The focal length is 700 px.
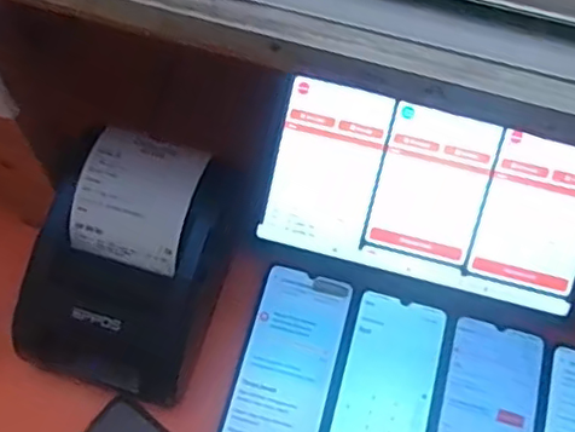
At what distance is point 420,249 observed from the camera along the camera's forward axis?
1.713ft

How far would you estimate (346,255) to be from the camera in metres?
0.531

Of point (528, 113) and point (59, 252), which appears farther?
point (59, 252)

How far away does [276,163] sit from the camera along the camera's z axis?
20.70 inches

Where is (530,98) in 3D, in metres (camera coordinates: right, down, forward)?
(0.099, -0.048, 0.284)

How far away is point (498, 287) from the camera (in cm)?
51.6

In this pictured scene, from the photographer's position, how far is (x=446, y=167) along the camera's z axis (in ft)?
1.668

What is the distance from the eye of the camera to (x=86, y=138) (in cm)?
50.3

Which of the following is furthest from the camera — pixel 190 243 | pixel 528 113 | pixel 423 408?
pixel 423 408

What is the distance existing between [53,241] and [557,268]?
36.3 cm

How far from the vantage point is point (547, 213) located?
503 millimetres

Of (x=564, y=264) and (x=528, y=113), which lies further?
(x=564, y=264)

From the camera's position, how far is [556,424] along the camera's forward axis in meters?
0.524

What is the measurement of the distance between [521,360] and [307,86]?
10.57 inches

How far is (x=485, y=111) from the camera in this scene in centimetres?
29.1

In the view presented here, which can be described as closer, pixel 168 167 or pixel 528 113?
pixel 528 113

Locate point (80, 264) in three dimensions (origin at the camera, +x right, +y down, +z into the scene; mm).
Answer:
(-149, 35, 501)

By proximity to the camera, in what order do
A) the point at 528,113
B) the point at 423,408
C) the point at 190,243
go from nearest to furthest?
the point at 528,113
the point at 190,243
the point at 423,408

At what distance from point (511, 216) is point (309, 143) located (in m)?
0.156

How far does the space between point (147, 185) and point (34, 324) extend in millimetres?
131

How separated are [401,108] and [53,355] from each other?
0.307 metres

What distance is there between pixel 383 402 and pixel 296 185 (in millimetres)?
177

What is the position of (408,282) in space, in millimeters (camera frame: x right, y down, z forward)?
(99, 54, 571)
